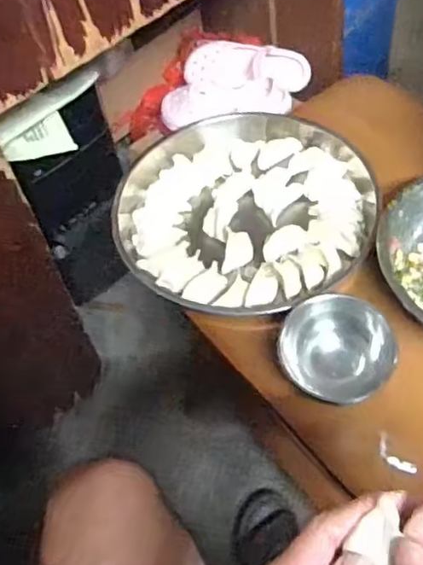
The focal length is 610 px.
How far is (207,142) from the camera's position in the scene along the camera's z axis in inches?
32.34

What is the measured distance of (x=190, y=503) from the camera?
3.457 ft

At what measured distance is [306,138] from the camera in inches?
32.53

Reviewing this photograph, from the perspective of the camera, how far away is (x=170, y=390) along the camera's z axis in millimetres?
1160

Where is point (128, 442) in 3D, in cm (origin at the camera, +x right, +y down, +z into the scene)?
(-15.0, 28.9, 117.0)

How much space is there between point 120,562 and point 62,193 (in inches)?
24.47

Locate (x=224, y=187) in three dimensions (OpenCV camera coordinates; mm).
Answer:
(18, -123, 771)

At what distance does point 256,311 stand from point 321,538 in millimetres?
352

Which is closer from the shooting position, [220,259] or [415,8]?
[220,259]

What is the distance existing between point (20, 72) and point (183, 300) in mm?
323

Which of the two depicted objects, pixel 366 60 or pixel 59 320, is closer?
pixel 59 320

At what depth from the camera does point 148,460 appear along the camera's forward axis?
44.72 inches

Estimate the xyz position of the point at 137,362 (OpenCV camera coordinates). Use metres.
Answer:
(-0.138, 0.148, 1.197)

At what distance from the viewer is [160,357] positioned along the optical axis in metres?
1.18

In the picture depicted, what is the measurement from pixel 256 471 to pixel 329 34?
82.4cm

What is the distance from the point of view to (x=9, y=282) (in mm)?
821

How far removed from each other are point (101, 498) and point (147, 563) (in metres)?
0.06

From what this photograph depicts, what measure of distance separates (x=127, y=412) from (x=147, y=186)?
0.54m

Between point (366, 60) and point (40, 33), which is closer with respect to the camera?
point (40, 33)

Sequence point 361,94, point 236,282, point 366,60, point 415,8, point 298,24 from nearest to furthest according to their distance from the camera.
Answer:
point 236,282, point 361,94, point 298,24, point 366,60, point 415,8

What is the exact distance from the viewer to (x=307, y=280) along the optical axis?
67.5 cm

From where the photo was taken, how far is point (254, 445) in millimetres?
1061

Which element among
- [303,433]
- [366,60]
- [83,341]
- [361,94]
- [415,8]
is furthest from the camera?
[415,8]
